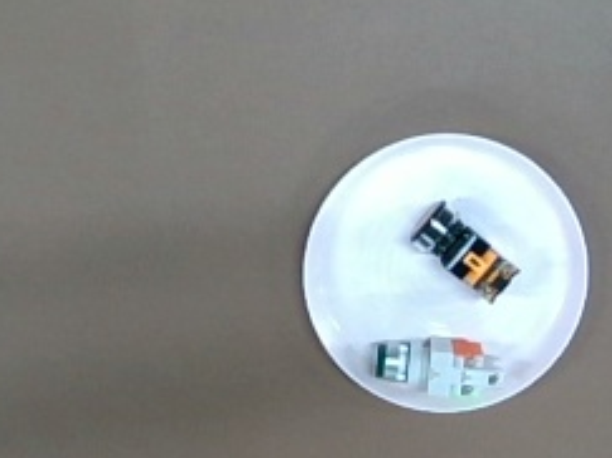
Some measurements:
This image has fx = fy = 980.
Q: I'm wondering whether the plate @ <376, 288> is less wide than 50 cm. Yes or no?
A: Yes.
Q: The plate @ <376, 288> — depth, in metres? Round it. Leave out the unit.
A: 0.65
